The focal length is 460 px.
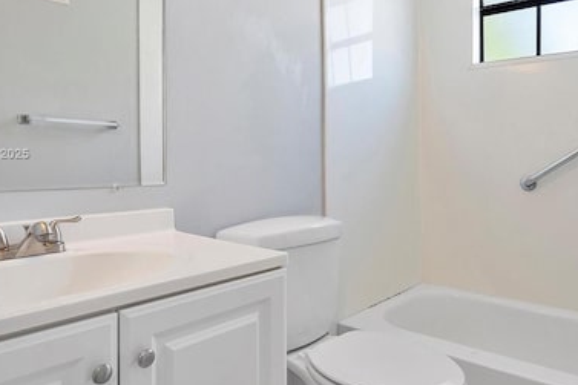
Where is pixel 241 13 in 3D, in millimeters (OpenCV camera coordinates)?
(-162, -626, 1561)

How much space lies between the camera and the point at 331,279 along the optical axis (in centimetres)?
163

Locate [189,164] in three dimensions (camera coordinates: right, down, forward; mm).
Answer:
(-306, -90, 1451)

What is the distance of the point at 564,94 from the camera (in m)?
1.98

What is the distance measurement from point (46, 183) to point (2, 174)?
0.31 ft

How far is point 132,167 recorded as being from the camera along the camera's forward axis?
4.35 feet

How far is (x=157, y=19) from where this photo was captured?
1.34 meters

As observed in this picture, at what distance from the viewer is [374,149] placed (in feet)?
7.12

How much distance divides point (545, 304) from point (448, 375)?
1151 mm

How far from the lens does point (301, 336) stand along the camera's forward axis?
1555 millimetres

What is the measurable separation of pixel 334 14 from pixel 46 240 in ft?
4.67

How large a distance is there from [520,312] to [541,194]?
1.83ft

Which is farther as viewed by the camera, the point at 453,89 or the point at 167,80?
the point at 453,89

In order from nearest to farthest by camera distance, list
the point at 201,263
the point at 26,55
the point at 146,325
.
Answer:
the point at 146,325, the point at 201,263, the point at 26,55

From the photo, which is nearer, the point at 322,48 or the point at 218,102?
the point at 218,102

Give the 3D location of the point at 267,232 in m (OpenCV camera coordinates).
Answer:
(-0.06, 0.12, 1.47)

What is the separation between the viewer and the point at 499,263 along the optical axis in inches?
88.7

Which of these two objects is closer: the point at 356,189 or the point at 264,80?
the point at 264,80

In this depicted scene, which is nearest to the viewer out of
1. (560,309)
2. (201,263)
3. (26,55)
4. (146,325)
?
(146,325)

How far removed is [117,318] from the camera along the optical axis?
76 centimetres

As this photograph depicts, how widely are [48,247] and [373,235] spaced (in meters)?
1.44

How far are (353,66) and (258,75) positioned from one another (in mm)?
583

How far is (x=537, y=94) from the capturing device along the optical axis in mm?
2062
